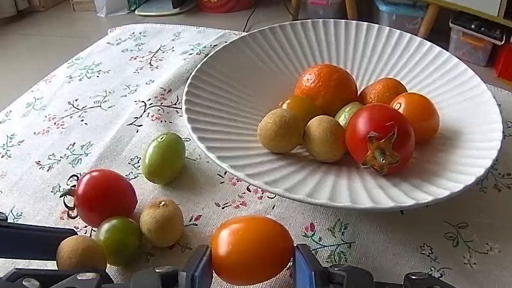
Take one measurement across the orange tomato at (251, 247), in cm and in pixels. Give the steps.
True span ≈ 2.8 cm
Opposite edges: (248, 216), (255, 284)
Apparent span = sqrt((255 - 248)^2 + (284 - 216)^2) = 68 px
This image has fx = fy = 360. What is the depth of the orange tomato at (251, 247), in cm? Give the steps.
Depth = focal length * true span / apparent span = 360 * 2.8 / 68 = 14.8 cm
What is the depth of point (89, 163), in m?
0.244
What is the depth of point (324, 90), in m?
0.218
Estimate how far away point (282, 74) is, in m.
0.268
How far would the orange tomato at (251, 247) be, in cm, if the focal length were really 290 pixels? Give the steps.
Depth = focal length * true span / apparent span = 290 * 2.8 / 68 = 11.9 cm
